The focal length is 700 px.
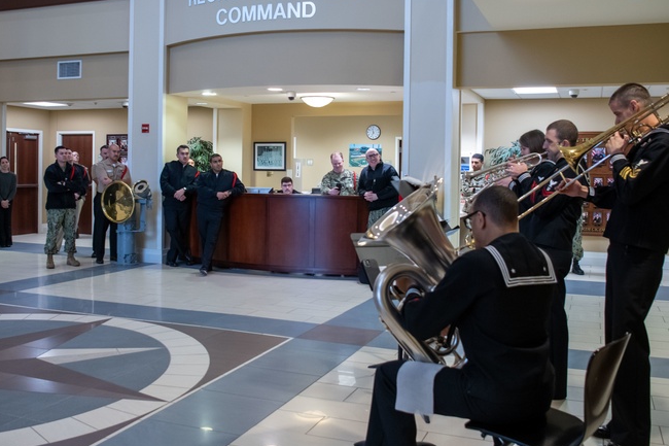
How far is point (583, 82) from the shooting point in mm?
8629

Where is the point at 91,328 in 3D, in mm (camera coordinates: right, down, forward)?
(-2173, 934, 6268)

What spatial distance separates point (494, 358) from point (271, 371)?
2.66 m

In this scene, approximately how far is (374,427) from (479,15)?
7.16 meters

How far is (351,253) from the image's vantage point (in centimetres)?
964

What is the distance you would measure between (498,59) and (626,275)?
19.5 feet

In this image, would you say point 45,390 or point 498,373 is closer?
point 498,373

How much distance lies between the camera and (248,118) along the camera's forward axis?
1447 cm

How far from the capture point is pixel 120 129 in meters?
14.5

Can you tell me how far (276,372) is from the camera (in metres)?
5.06

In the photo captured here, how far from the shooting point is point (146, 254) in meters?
11.0

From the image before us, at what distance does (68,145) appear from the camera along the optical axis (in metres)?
15.1

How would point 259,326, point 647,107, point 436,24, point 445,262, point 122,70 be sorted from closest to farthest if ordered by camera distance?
point 445,262 < point 647,107 < point 259,326 < point 436,24 < point 122,70

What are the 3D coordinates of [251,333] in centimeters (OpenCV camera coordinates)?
(-73, 96, 622)

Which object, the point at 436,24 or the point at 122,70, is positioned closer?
the point at 436,24

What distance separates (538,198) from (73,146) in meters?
12.7

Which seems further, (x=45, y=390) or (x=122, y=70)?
(x=122, y=70)

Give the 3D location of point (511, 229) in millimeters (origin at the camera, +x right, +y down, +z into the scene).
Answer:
(708, 23, 2861)

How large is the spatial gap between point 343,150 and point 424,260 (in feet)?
37.2

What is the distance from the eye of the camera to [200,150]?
40.3 ft

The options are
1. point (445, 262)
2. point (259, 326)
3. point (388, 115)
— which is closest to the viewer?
point (445, 262)

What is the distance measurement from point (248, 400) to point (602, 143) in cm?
258

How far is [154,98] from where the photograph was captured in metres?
10.8
